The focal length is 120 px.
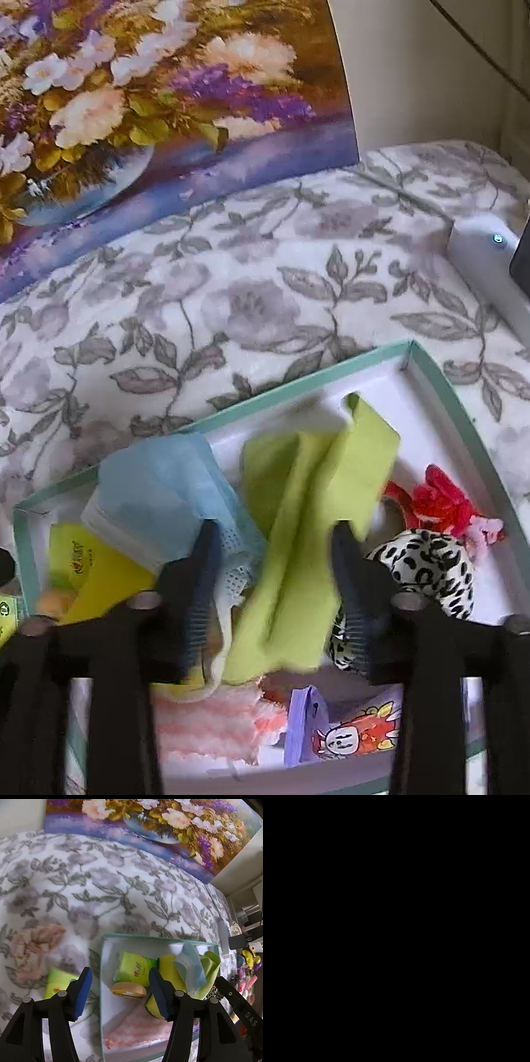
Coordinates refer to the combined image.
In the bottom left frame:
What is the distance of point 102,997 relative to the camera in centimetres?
16.4

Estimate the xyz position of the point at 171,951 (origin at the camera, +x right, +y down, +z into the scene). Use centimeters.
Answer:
(7.9, 4.1, 23.3)

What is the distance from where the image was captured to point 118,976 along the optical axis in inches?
6.38

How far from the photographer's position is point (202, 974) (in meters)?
0.165

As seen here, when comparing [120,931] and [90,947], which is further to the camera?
[120,931]

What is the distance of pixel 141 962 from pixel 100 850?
27.1 centimetres

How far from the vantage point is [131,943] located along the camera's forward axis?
20.7 cm

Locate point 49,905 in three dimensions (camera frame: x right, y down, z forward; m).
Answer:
(-0.136, -0.045, 0.175)

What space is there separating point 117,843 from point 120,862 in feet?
0.280

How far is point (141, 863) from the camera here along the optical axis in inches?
11.28

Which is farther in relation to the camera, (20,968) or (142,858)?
(142,858)

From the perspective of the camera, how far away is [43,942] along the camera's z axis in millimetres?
139

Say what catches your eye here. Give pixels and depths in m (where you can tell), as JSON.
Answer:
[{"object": "pink towel", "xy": [140, 1030], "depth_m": 0.142}, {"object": "pink cloth", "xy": [37, 945], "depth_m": 0.134}, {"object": "green cloth", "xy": [211, 963], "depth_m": 0.202}, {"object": "flower painting", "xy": [140, 829]}, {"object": "blue face mask", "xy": [191, 967], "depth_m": 0.152}, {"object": "teal-rimmed white box", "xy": [102, 961]}]

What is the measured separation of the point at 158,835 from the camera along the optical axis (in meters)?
0.264

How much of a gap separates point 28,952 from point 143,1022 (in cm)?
19.4

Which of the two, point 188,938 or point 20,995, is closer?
point 20,995

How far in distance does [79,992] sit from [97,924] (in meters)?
0.137

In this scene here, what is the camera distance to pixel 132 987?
14.0cm
